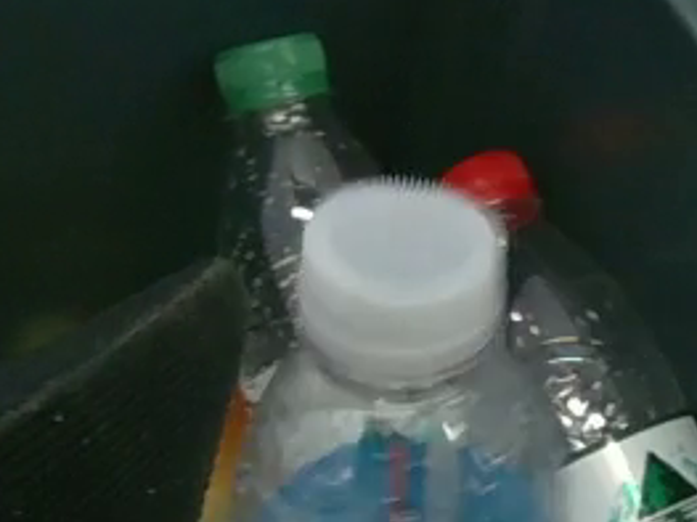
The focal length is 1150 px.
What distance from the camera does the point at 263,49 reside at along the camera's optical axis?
0.340 metres

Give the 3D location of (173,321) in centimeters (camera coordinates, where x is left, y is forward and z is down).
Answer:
(1.8, 13.3, 0.6)

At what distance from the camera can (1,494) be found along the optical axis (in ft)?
0.322

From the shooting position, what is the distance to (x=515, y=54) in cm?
35.8

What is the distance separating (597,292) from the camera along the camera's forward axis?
355 millimetres

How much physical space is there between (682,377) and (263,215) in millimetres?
134

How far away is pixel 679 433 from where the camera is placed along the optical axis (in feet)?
1.081

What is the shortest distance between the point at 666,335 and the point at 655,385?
1.6 centimetres

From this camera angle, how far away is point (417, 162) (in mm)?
432

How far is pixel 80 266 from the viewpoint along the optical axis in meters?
0.420

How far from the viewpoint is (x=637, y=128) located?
31.5 cm

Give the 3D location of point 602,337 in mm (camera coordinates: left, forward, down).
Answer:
(-77, 344, 23)

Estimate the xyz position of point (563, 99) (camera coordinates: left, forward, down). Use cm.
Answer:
(-6.6, 34.4, -4.9)

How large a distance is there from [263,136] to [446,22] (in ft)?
0.242

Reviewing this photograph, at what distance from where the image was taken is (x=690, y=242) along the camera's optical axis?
1.025 feet

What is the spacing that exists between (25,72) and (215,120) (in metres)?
0.065
